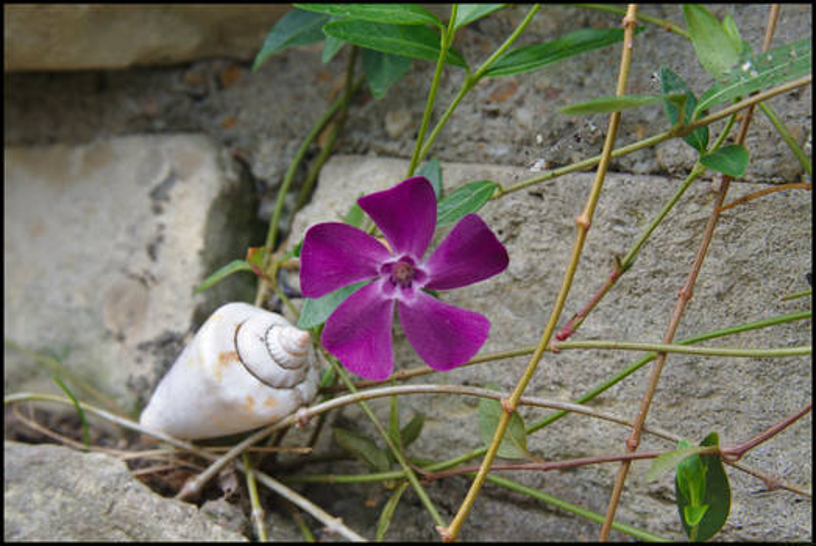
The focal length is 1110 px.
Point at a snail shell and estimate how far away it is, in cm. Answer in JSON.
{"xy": [234, 376], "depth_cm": 24.0}
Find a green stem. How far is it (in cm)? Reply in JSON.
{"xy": [660, 134], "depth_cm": 21.9}
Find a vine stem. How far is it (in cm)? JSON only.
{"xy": [679, 309], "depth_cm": 22.3}
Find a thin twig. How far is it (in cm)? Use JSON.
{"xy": [564, 290], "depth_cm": 20.4}
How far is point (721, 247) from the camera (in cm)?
23.1
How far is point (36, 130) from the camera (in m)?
0.326
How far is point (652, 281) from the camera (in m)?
0.235
